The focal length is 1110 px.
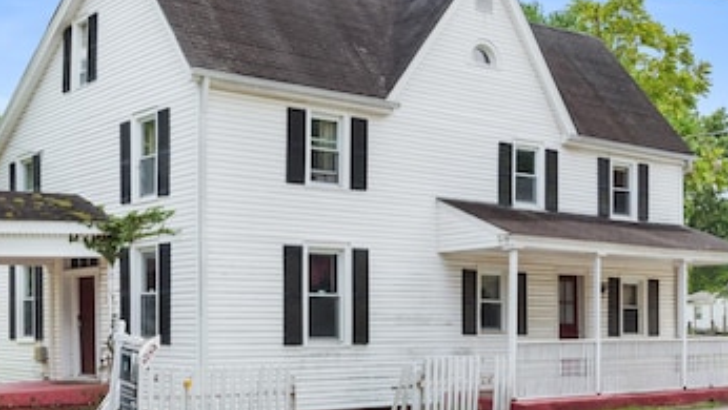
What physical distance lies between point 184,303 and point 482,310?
667cm

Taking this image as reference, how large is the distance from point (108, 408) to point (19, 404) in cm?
491

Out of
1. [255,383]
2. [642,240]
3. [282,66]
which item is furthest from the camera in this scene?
[642,240]

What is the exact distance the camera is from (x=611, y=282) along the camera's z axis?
25.0 meters

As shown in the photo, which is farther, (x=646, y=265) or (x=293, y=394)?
(x=646, y=265)

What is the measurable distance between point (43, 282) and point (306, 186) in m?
6.53

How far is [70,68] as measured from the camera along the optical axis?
2213cm

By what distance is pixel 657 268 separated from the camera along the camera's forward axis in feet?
85.6

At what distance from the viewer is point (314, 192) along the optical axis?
19.3 m

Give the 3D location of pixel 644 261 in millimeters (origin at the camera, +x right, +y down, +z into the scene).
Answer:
(6257, 1266, 25190)

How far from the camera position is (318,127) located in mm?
19790

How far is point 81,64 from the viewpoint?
71.8ft

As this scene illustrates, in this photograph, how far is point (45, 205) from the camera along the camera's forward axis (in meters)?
19.6

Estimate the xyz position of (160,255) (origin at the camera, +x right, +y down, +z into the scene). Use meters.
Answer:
(-3.44, 0.86, 18.72)

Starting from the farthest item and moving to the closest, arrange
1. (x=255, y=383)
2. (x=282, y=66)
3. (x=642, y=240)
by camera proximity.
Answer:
(x=642, y=240) → (x=282, y=66) → (x=255, y=383)

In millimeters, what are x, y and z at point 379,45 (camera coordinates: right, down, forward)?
(304, -3148, 21918)

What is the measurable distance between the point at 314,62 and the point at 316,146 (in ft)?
5.06

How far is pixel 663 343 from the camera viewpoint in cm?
2289

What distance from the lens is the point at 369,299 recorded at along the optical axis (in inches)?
781

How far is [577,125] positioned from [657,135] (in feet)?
11.1

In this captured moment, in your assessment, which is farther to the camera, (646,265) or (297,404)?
(646,265)

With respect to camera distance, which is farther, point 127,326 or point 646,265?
point 646,265

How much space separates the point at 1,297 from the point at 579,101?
1365cm
